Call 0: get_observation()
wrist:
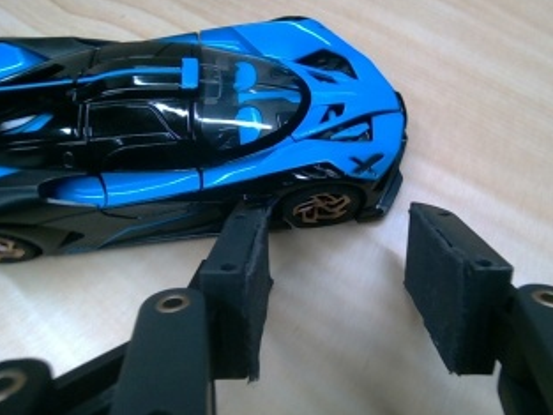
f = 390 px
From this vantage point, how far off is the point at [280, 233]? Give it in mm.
119 mm

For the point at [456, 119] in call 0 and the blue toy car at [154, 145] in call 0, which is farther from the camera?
the point at [456, 119] in call 0

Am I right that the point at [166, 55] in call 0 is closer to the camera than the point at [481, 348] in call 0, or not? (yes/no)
no

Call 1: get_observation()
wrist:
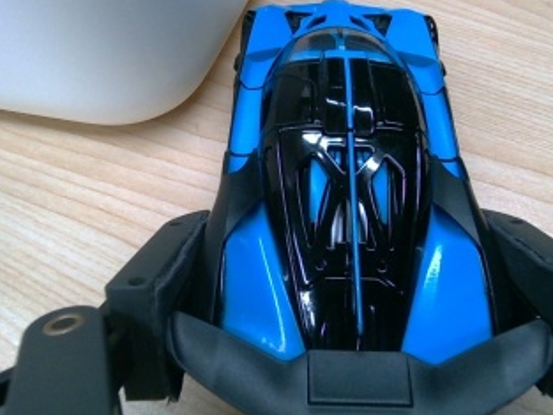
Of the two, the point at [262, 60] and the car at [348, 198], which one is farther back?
the point at [262, 60]

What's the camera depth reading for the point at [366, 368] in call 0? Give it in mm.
100 mm

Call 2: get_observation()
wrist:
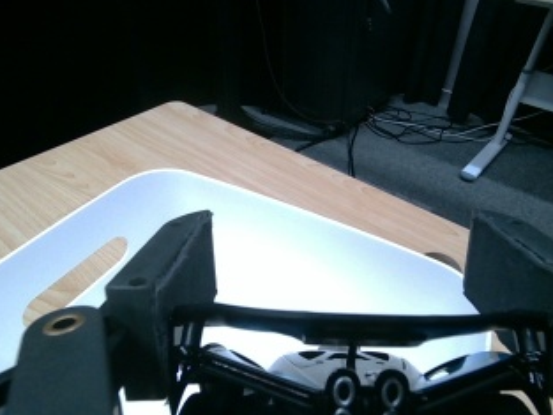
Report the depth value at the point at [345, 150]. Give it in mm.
1801 mm

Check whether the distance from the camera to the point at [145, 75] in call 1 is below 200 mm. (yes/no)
yes

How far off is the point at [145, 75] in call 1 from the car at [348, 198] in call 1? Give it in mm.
79 mm

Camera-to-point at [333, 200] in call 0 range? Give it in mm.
107 mm

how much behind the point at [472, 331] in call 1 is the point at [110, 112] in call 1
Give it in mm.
58 mm

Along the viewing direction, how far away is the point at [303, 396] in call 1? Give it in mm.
53 mm

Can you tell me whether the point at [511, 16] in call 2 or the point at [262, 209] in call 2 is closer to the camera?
the point at [262, 209] in call 2

